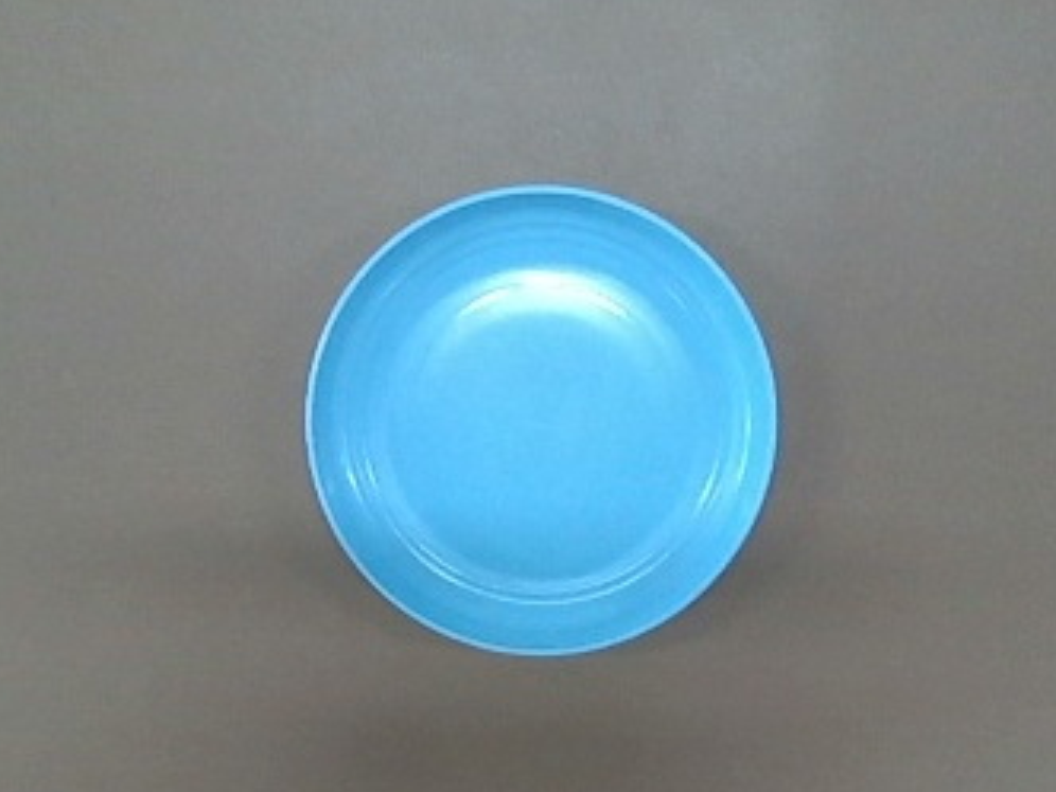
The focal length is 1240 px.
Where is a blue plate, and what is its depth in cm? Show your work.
Pixel: (542, 408)
Endpoints: (306, 419), (774, 419)
Span in the image = 774 - 306 = 468 px
Actual span ≈ 19.6 cm
Depth = focal length · actual span / span in the image = 1240 · 19.6 / 468 = 51.9 cm
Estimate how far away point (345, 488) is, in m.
0.534
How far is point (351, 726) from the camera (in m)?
0.574
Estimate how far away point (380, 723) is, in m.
0.574
